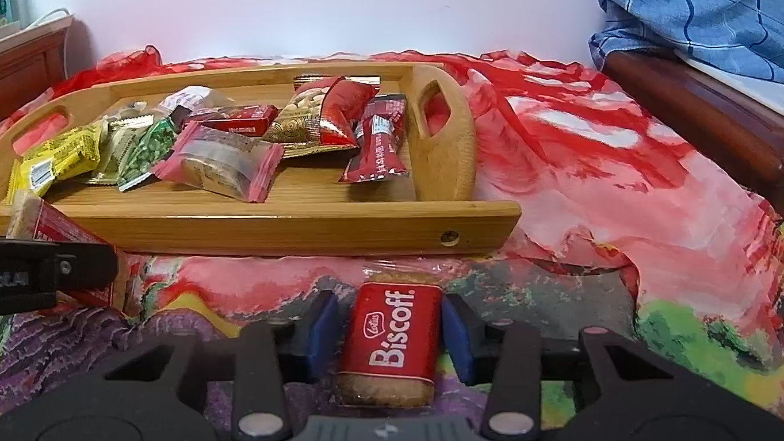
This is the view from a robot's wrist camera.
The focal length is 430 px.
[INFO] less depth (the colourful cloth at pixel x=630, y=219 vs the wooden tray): the wooden tray
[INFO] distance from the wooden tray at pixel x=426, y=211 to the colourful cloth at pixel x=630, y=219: 129 mm
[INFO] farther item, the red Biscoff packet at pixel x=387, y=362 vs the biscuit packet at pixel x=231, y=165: the biscuit packet
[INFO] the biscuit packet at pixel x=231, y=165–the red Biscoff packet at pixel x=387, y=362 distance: 140 mm
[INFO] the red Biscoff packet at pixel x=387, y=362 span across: 28 mm
